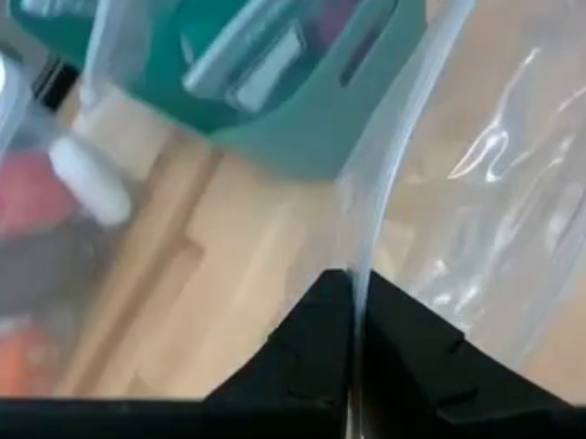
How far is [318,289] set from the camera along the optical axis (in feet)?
0.31

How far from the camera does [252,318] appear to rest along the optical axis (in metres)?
0.38

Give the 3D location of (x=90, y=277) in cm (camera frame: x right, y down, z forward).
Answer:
(-15.9, 4.6, 42.7)

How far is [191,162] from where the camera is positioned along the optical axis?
1.432 ft

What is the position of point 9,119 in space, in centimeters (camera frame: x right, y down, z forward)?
(-16.3, -5.8, 30.7)

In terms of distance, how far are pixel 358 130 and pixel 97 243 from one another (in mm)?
222

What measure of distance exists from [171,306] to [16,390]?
0.13m

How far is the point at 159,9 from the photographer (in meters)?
0.31

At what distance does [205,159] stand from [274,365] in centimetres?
37.7

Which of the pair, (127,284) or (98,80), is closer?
(98,80)

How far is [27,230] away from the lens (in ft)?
1.21

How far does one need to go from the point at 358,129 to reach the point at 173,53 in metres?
0.13

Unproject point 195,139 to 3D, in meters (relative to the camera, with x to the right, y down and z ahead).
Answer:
(-0.080, -0.065, 0.442)

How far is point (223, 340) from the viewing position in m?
0.38

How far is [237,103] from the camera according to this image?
0.28m

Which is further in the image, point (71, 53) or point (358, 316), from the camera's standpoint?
point (71, 53)

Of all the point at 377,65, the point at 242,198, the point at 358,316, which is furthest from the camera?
the point at 242,198

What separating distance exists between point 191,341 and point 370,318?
323mm

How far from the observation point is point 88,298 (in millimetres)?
428

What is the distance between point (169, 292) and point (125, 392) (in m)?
0.08

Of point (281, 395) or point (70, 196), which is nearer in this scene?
point (281, 395)

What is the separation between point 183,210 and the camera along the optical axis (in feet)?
1.40

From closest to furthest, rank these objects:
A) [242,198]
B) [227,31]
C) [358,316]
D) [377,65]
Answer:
[358,316] < [227,31] < [377,65] < [242,198]
